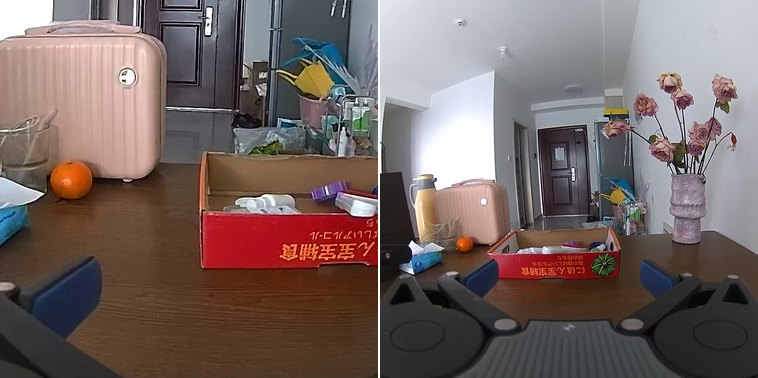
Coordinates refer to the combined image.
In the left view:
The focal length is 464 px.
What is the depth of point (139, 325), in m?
0.395
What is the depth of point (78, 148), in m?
0.716
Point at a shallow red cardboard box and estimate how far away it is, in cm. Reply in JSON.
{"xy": [334, 238], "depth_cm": 50.1}
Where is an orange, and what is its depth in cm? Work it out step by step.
Position in the image: (71, 180)
Edges: (71, 160), (71, 200)
Size in pixels = 200 - 160 = 40 px
Physical size ~ 5.8 cm
Distance from the camera = focal length * physical size / size in pixels = 464 * 5.8 / 40 = 67.3 cm
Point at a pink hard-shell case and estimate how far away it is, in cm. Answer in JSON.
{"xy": [75, 98], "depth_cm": 69.1}
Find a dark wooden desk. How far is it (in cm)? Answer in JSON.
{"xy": [155, 228], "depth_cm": 59.3}
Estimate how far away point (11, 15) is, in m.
2.677
